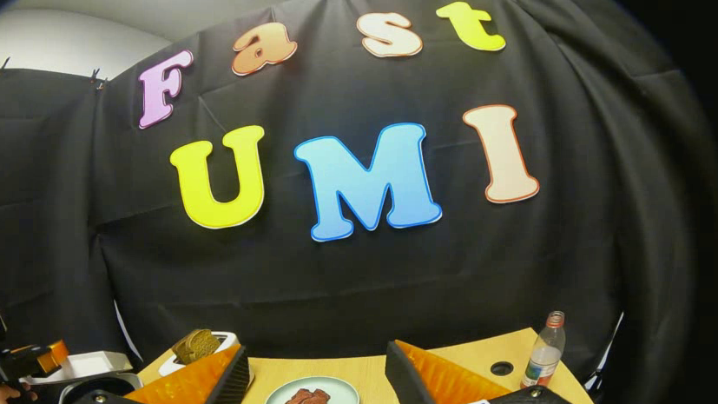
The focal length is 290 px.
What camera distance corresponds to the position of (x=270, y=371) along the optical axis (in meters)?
0.577

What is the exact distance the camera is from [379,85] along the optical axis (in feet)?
2.391

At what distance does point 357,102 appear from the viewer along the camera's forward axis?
28.78 inches

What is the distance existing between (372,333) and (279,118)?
741 millimetres

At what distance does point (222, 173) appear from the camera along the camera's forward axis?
73.8 cm

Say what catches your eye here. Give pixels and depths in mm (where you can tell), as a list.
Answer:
- toaster [224,340]: 489 mm
- water bottle [543,360]

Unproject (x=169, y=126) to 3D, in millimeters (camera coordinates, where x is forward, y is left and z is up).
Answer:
(737, 603, 306)

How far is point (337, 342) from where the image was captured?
0.720 metres

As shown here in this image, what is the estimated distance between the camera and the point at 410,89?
2.375 ft

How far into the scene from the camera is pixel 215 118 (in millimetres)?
749

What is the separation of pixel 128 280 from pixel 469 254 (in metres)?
1.106

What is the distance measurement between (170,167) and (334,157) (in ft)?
1.717

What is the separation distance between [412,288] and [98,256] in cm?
108.5

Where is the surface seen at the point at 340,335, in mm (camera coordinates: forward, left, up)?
(720, 41, -435)

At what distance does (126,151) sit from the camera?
2.367 feet
